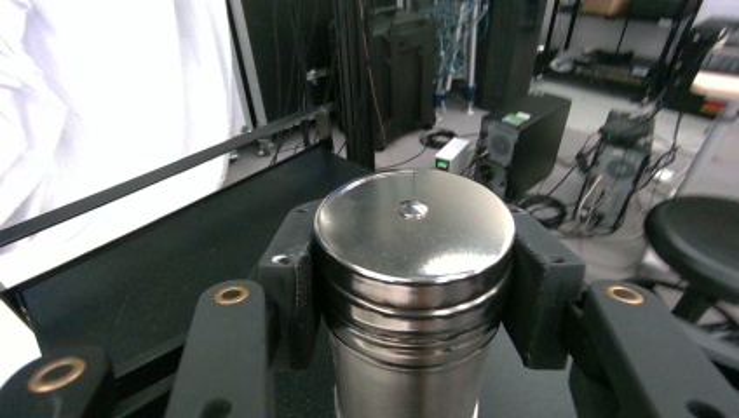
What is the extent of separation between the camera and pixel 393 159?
76.17 inches

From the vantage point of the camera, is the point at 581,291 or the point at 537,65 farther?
the point at 537,65

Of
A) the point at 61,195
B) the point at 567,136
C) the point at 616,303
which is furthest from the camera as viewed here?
the point at 567,136

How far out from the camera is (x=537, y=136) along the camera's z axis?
4.852 ft

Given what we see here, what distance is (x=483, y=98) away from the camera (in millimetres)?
2243

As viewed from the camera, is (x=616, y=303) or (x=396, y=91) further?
(x=396, y=91)

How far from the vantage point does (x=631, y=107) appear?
225.9 cm

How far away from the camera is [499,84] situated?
2144mm

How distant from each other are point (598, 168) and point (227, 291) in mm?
1514

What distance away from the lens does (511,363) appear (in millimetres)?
153

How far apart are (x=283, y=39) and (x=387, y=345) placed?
1.937m

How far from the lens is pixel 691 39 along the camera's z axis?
6.564 ft

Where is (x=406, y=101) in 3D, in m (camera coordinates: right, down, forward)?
(0.195, -0.546, 1.956)

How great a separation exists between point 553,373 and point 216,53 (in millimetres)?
1709

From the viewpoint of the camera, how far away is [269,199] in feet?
0.822

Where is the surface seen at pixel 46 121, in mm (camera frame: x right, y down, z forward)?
(-1087, -291, 1264)

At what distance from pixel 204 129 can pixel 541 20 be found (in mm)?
1813

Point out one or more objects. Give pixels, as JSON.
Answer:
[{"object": "shiny steel cylinder", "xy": [415, 253]}]
